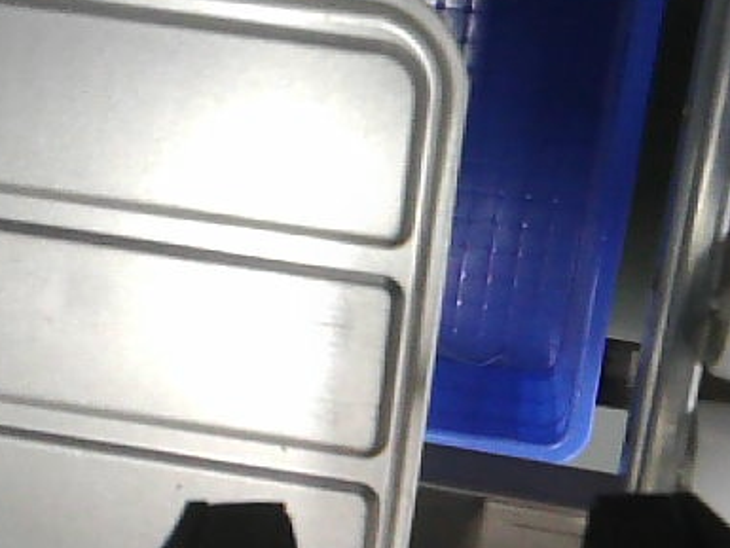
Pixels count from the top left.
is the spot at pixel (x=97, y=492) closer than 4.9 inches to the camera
No

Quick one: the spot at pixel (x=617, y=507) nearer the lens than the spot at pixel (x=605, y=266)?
Yes

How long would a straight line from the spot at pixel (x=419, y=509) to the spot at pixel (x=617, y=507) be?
Roughly 5 inches

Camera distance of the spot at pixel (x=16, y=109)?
Roughly 8 inches

